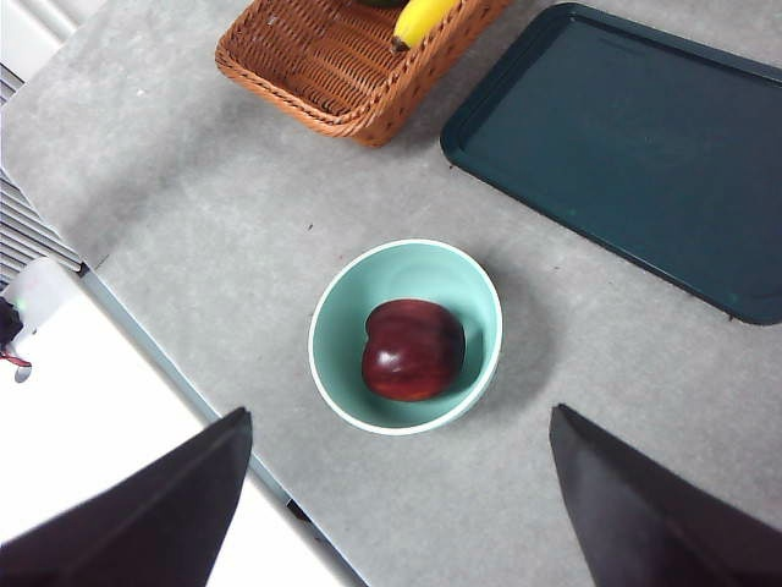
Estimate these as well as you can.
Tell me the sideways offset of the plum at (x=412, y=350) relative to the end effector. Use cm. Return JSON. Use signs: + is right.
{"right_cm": 0.6}
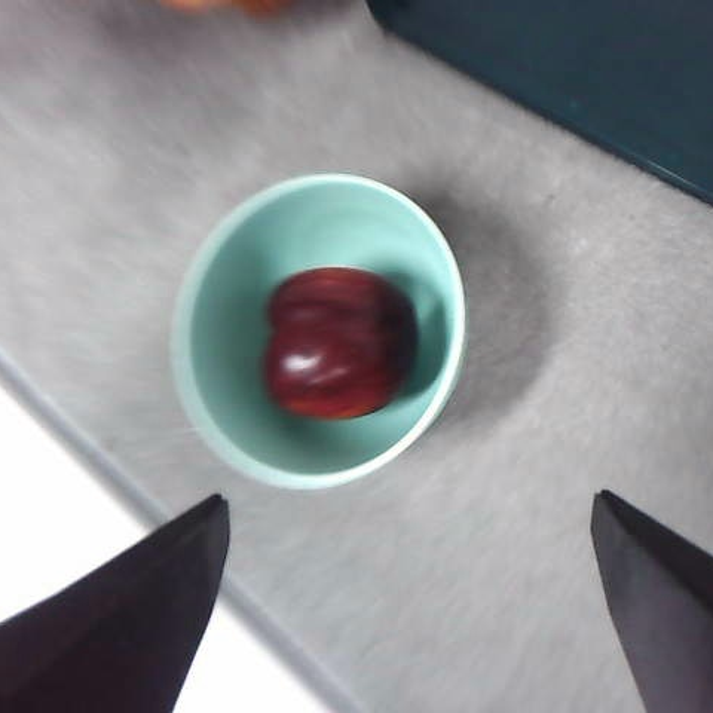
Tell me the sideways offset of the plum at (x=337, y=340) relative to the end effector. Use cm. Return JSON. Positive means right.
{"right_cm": -2.8}
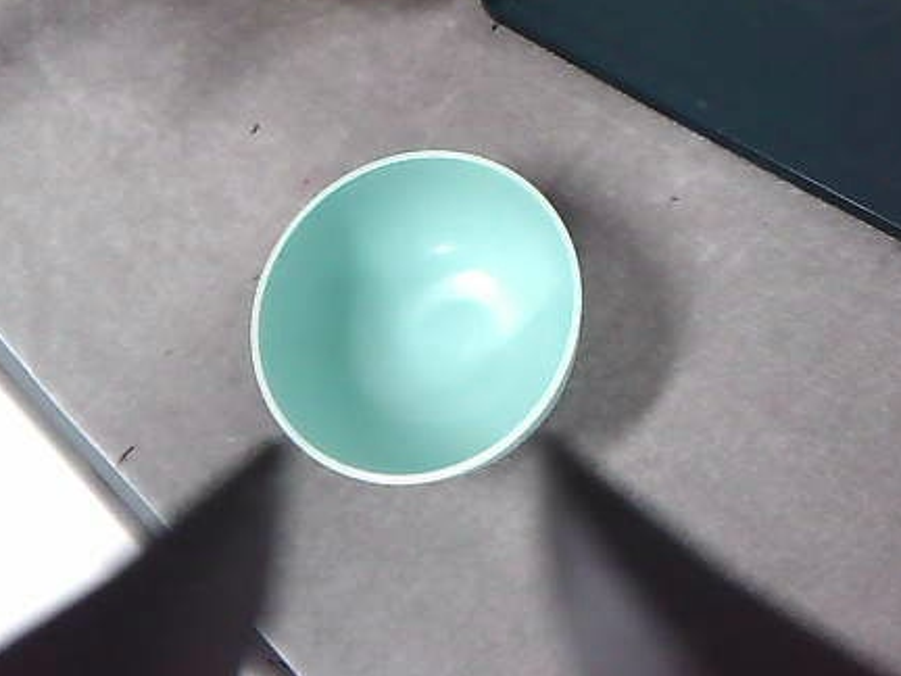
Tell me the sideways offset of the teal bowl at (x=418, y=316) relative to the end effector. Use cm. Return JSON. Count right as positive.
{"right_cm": 0.4}
